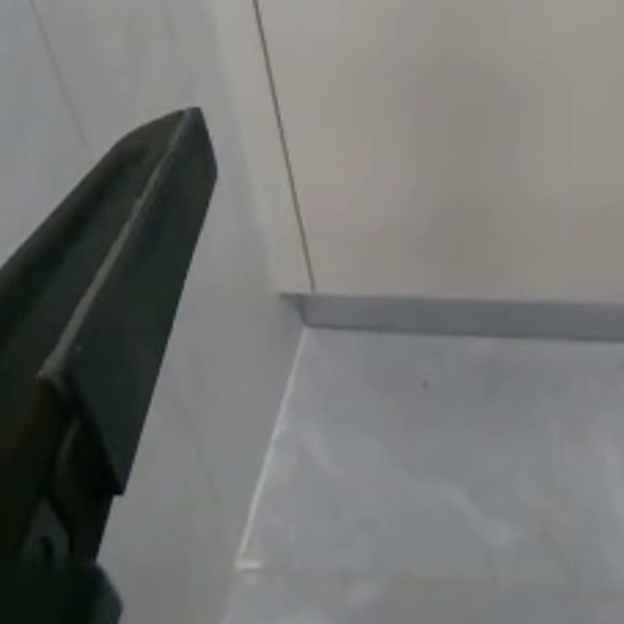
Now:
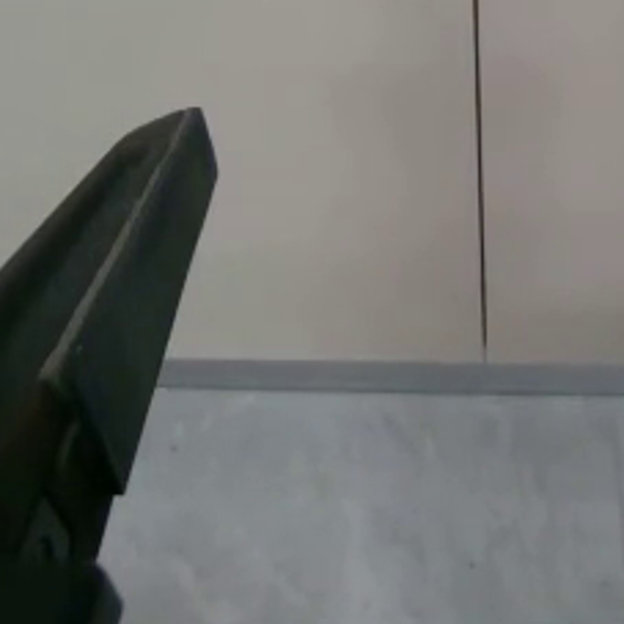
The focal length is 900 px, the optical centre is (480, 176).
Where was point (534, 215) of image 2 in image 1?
out of view
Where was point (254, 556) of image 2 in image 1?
[521, 485]
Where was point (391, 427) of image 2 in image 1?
out of view
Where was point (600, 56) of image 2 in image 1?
out of view
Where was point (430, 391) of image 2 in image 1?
out of view
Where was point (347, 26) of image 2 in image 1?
out of view
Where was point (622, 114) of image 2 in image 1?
out of view
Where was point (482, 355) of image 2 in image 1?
out of view
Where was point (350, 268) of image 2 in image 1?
out of view
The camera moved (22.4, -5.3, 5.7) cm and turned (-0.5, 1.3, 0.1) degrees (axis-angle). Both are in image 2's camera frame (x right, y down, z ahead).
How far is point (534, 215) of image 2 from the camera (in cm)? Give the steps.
Match in image 1: out of view, so can't triangulate
Estimated depth ≈ 68.0 cm
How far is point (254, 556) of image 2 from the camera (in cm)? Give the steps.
Match in image 1: (521, 485)
Lens distortion: small
Without the rotation = (521, 485) rotated by (0.5, -1.3, -0.1) degrees = (501, 476)
Shift in x = 501 − 254 = 247 px
Pixels from centre = 501 − 480 = 21 px
Depth = (focal length × move right − pixels from centre × move ahead) ÷ shift = (900 × 22.4 − 21 × 5.7) ÷ 247 = (20160 − 119.7) ÷ 247 = 20040.3 ÷ 247 = 81.1 cm
